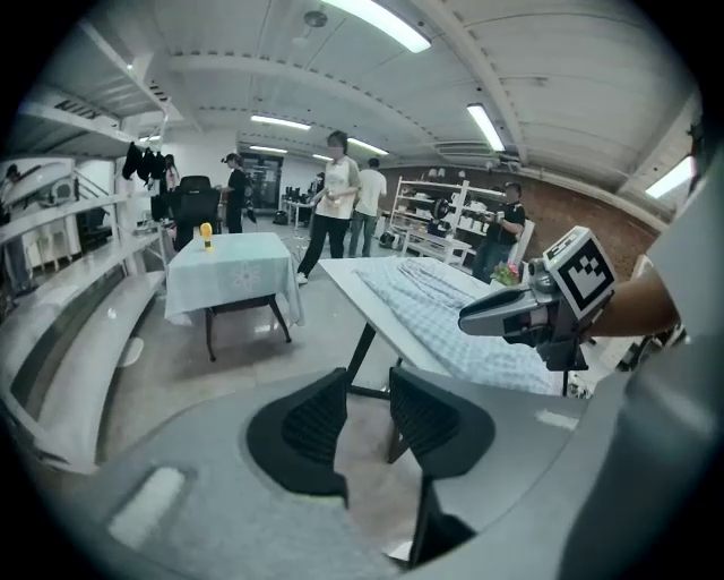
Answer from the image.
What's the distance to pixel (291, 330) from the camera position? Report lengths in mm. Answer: 1257 millimetres, roughly.
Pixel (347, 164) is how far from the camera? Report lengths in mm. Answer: The depth is 1501 millimetres.
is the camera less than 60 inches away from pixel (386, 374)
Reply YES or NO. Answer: YES.
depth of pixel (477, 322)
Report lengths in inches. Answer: Close to 7.3 inches.
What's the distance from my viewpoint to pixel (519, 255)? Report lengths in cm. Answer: The camera is 246.2 centimetres from pixel (519, 255).
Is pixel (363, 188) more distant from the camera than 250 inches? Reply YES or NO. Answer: NO.
